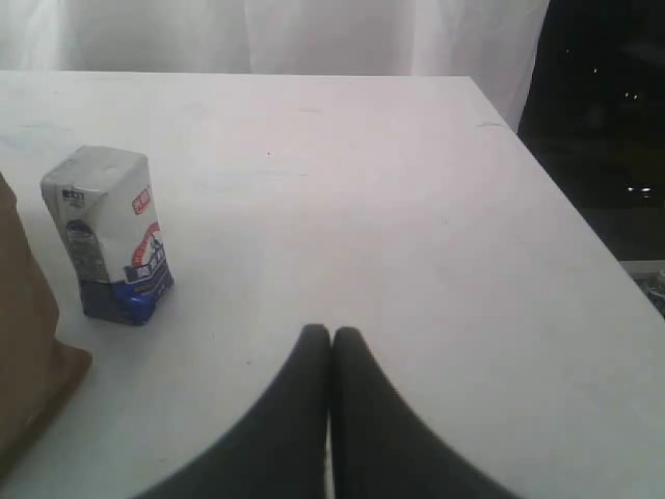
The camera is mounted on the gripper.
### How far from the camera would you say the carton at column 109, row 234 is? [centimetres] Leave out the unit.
29.8

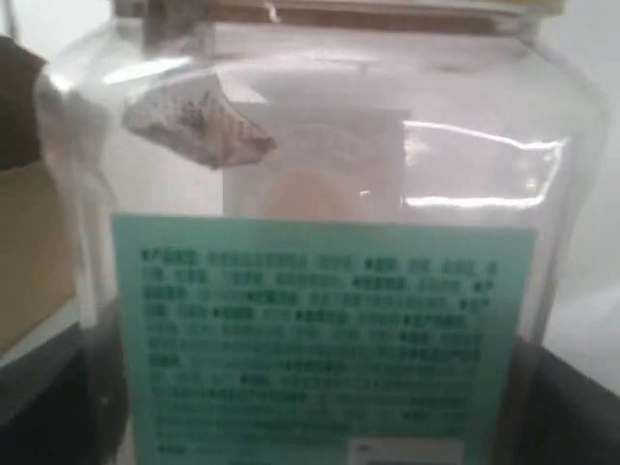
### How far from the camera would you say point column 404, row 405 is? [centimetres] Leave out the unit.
6.2

